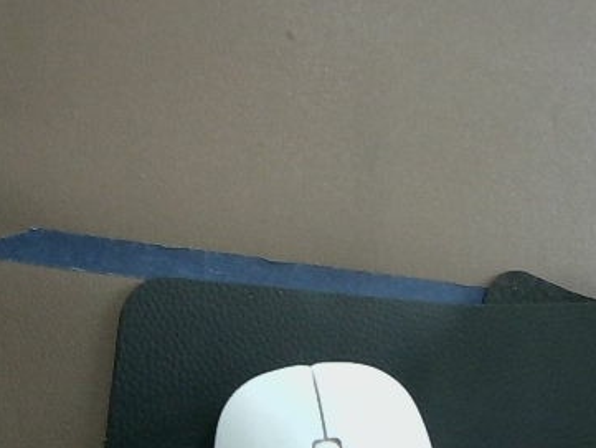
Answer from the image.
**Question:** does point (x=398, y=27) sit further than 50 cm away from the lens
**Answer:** Nope

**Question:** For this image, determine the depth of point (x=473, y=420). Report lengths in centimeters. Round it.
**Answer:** 21

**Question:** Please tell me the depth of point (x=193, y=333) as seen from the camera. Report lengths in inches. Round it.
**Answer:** 8

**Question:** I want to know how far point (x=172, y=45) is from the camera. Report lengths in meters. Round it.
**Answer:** 0.23

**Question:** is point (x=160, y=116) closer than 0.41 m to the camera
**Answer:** Yep

